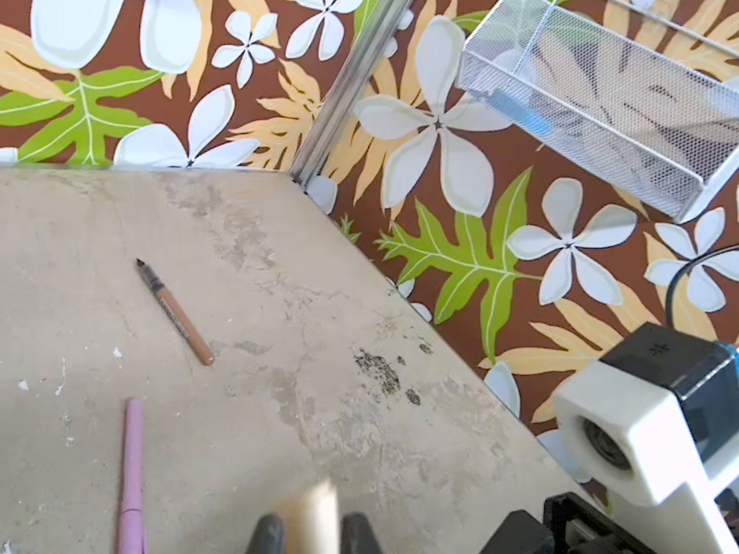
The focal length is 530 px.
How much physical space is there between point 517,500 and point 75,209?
0.506 meters

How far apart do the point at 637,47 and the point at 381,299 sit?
15.45 inches

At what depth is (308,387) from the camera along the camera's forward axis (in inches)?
19.29

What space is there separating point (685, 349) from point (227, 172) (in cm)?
62.1

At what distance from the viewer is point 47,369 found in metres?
0.350

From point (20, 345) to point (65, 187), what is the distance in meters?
0.200

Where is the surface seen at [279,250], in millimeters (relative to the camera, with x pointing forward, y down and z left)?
(635, -31, 112)

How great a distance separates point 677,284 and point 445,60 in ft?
1.264

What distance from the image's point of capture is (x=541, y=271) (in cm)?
70.1

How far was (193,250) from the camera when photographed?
539 mm

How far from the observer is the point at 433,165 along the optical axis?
76.5 cm

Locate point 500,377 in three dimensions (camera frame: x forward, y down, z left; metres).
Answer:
(0.751, 0.125, -0.173)

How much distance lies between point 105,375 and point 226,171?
38.9 cm

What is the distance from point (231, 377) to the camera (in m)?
0.445

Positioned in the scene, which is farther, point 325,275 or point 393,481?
point 325,275

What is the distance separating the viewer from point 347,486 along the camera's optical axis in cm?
43.5

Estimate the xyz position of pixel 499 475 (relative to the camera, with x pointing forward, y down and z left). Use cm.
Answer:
(56.4, 18.6, -12.7)

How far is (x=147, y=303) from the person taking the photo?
448 millimetres

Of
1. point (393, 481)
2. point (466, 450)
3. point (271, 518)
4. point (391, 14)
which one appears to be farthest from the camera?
point (391, 14)

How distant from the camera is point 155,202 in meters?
0.561

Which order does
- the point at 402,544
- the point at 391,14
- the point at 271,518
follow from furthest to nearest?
the point at 391,14, the point at 402,544, the point at 271,518

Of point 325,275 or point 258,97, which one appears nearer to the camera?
point 325,275
